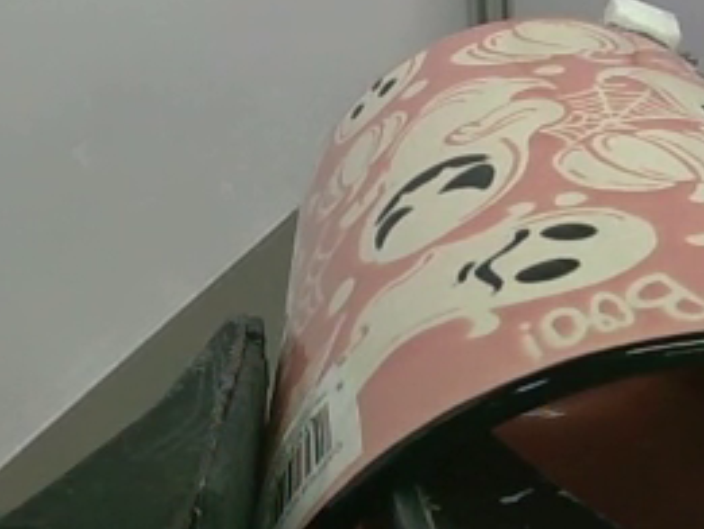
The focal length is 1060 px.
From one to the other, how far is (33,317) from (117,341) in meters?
0.084

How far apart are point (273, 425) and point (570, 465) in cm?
5.8

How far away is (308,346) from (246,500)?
0.081 ft

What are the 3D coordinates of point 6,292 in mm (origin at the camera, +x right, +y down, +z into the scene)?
(-213, 17, 642)

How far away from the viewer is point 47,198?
63.9 cm

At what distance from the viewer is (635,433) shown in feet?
0.517

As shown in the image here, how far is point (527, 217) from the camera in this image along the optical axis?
0.111 m

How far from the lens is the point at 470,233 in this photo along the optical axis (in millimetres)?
112

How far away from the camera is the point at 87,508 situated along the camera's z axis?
0.267 ft

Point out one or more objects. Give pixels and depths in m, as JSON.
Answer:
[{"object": "wall", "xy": [36, 152], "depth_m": 0.619}]

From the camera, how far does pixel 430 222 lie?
4.68 inches

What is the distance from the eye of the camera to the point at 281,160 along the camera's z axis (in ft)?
2.664

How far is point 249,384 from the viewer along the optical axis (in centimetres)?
11.6

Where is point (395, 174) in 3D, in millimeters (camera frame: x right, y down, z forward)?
(5, -12, 137)
